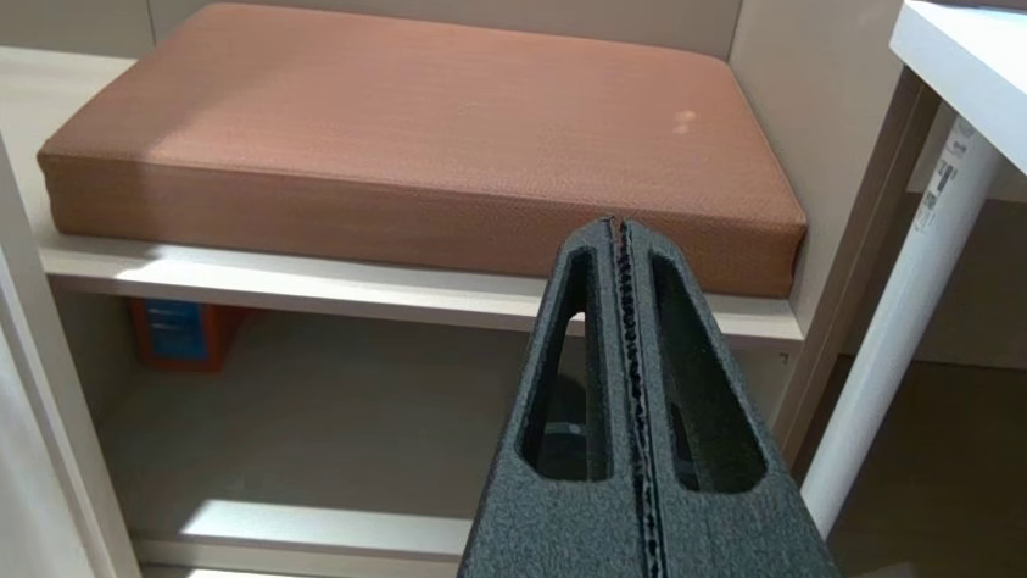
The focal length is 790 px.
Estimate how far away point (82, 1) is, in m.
1.01
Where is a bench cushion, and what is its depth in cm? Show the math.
Pixel: (416, 126)
Endpoints: (78, 112), (786, 177)
Apparent size = sqrt((786 - 78)^2 + (177 - 112)^2) = 711 px
Actual size: about 65.7 cm
Depth = focal length * actual size / apparent size = 790 * 65.7 / 711 = 73.0 cm
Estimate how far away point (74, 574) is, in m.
0.76
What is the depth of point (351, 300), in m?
0.69
